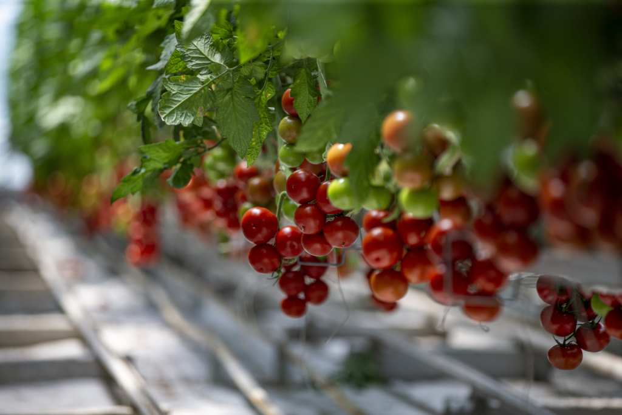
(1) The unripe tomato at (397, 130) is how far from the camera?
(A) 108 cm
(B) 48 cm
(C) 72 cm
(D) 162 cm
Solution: (B)
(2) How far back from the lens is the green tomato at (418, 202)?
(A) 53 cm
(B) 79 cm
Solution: (A)
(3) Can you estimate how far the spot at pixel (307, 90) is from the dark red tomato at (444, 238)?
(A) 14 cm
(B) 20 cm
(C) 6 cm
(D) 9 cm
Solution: (B)
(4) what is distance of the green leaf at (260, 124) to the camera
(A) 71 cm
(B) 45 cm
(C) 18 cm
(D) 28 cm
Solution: (A)
